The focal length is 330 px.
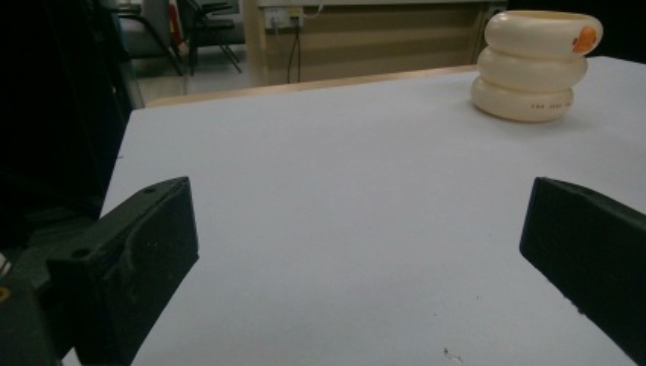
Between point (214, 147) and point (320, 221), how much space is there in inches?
5.79

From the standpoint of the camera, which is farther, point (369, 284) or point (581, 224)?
point (369, 284)

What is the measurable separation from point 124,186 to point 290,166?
0.127m

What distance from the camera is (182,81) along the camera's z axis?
2940 mm

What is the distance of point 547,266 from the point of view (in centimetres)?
9.0

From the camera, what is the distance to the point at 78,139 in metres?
1.154

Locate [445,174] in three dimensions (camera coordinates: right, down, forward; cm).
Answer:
(9.8, -0.7, 26.5)

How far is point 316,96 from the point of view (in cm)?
42.5

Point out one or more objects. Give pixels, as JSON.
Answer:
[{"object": "lowest ring", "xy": [550, 107]}]

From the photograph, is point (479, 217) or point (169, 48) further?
point (169, 48)

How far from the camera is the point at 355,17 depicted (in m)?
1.560

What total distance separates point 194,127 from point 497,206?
29.0 centimetres

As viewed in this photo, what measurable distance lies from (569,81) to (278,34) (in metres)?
1.376

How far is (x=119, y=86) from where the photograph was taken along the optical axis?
127.1cm

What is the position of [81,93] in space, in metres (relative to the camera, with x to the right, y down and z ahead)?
(-0.803, -0.297, 1.091)

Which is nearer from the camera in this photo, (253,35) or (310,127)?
(310,127)

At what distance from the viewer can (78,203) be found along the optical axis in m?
1.241

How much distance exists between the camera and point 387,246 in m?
0.195
